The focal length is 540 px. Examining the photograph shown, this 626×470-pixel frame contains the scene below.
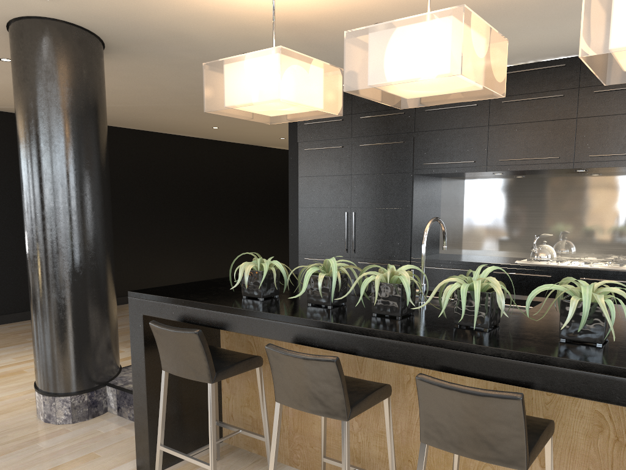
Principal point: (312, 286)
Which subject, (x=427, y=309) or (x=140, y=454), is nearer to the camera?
(x=427, y=309)

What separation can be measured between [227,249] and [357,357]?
25.4ft

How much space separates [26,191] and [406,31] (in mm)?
2791

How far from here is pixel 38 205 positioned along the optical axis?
3640 millimetres

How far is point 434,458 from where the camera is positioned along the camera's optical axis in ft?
8.72

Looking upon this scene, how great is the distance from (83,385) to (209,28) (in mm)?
2653

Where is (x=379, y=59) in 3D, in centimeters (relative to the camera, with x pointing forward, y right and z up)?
(227, 28, 96)

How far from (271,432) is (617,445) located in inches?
73.7

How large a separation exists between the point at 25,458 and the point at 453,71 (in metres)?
3.24

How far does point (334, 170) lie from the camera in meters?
5.79

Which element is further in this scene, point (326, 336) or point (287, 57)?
point (287, 57)

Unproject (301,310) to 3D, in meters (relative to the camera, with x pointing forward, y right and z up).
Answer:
(2.47, -0.05, -0.11)

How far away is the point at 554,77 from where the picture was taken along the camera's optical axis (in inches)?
174

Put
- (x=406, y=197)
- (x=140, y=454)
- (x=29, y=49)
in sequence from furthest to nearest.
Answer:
(x=406, y=197) > (x=29, y=49) > (x=140, y=454)

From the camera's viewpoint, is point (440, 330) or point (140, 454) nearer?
point (440, 330)

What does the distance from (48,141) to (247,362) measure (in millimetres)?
2092

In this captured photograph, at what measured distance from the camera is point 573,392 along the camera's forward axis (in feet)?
5.55

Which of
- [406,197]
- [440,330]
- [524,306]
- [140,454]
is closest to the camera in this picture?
[440,330]

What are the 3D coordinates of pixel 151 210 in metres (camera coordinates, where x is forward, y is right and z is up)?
(8.83, -2.65, 1.25)

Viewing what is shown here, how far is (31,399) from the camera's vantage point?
4.35 m

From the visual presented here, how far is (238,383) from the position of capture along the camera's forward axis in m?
3.42

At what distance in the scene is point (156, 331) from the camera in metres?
2.74

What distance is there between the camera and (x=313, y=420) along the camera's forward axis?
309 cm
